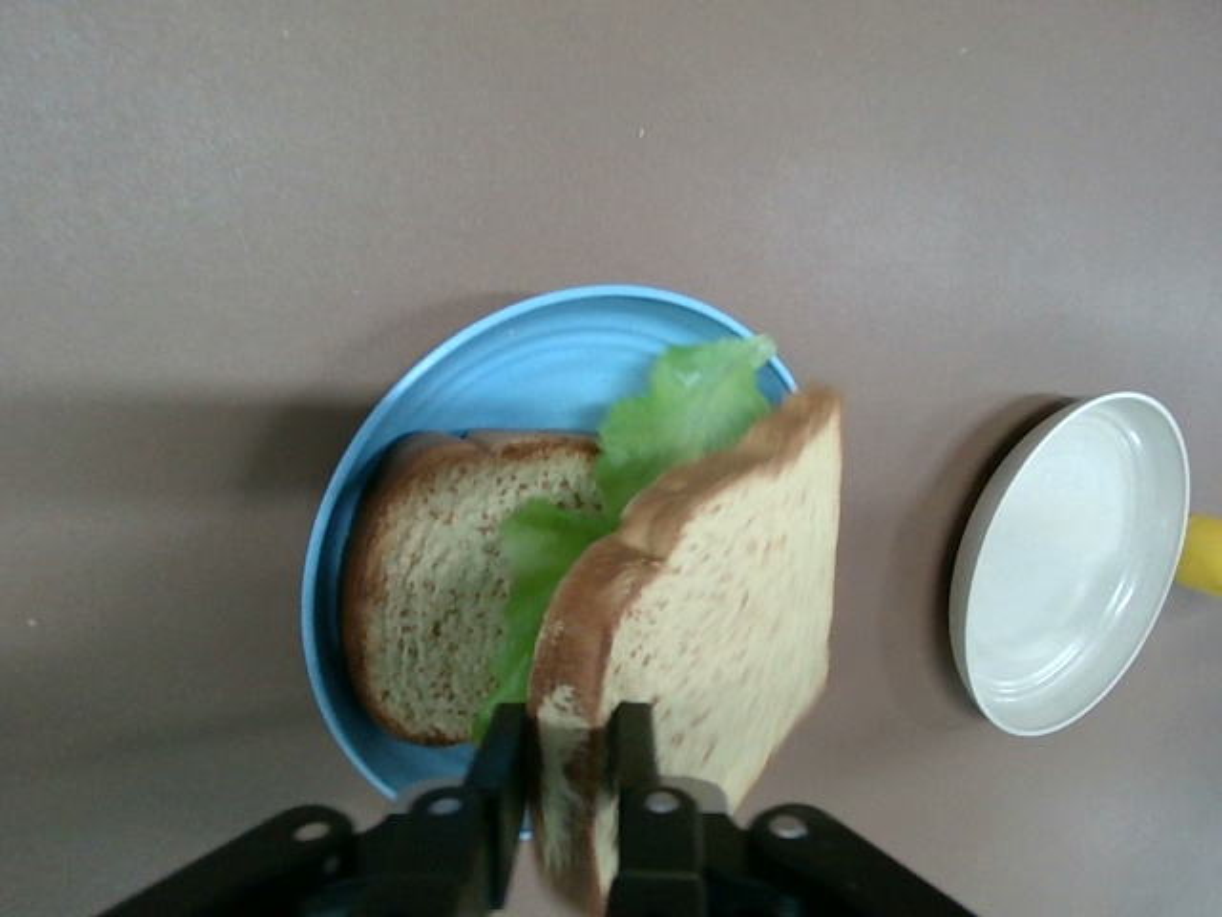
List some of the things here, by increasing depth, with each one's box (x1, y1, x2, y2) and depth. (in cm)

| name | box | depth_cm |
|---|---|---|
| green lettuce leaf | [474, 336, 775, 743] | 20.6 |
| blue plate | [302, 285, 752, 797] | 24.9 |

